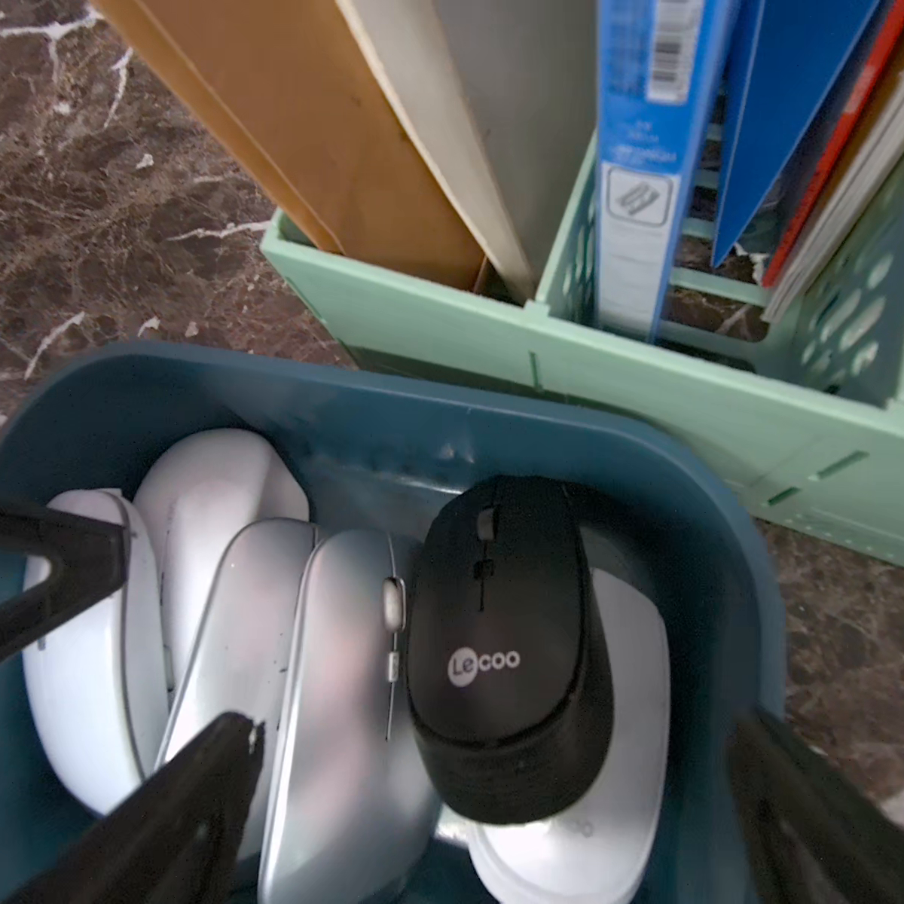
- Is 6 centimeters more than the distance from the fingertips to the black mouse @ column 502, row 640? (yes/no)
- yes
